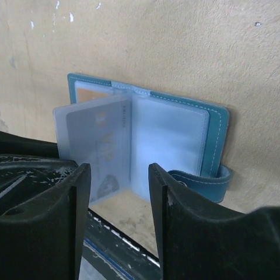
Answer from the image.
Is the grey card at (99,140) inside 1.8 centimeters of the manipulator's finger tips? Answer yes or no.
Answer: no
